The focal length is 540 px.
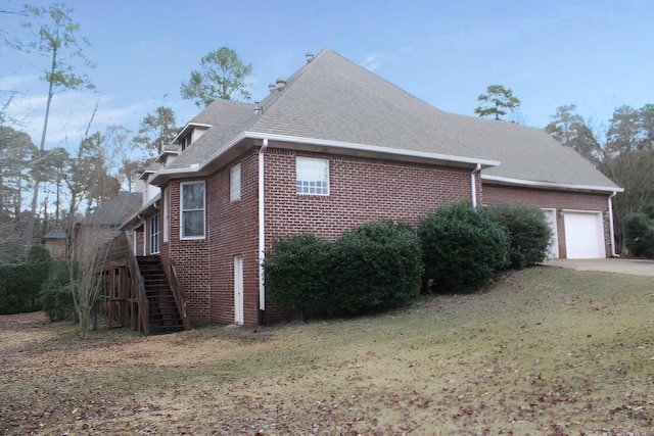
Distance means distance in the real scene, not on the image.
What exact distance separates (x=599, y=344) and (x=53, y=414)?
6.86 meters

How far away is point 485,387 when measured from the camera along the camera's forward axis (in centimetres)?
608

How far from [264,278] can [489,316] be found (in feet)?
17.5

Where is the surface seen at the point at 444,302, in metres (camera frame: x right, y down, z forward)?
(2.72, 1.97, 12.63)

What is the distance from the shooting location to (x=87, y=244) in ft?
49.2

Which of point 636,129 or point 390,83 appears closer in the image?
point 390,83

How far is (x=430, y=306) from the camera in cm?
1245

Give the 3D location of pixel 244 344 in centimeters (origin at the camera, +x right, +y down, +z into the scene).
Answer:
(-170, 262, 1124)

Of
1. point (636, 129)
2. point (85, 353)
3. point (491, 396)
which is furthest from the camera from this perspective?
point (636, 129)

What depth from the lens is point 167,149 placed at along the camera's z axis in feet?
80.8

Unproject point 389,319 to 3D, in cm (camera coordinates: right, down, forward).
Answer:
(135, 218, 1170)

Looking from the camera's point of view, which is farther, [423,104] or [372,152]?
[423,104]

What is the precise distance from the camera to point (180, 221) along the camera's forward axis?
645 inches

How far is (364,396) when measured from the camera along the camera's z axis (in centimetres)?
650

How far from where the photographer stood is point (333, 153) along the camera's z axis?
46.5 feet

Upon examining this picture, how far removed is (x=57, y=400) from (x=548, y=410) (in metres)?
6.17

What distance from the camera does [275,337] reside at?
11469mm

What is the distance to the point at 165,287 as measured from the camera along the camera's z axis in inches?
640

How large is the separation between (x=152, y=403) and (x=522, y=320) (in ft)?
20.2

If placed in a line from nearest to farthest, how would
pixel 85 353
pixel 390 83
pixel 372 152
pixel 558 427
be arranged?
pixel 558 427 → pixel 85 353 → pixel 372 152 → pixel 390 83

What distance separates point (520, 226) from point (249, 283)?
7575mm

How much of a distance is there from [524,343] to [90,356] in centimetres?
859

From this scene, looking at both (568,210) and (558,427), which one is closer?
(558,427)
